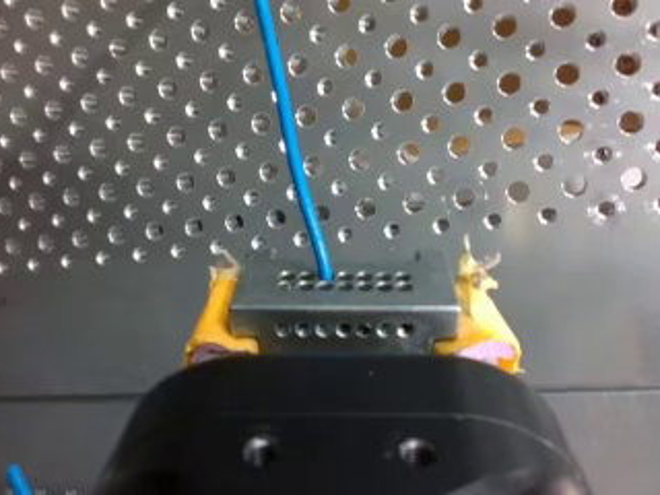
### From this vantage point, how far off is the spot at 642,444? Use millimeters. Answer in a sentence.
The z-distance from the camera to the spot at 642,444 is 256 millimeters.

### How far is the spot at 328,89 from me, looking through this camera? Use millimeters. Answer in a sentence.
The spot at 328,89 appears at a camera distance of 266 millimeters.

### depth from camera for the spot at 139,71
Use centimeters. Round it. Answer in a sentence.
The camera is separated from the spot at 139,71 by 28 centimeters.

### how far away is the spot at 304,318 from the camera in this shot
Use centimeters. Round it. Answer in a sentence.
Along the camera's viewing axis, the spot at 304,318 is 12 centimeters out.

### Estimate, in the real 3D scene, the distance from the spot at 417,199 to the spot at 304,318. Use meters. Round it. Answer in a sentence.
Taking depth into account, the spot at 417,199 and the spot at 304,318 are 0.16 meters apart.

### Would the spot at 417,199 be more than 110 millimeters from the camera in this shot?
yep

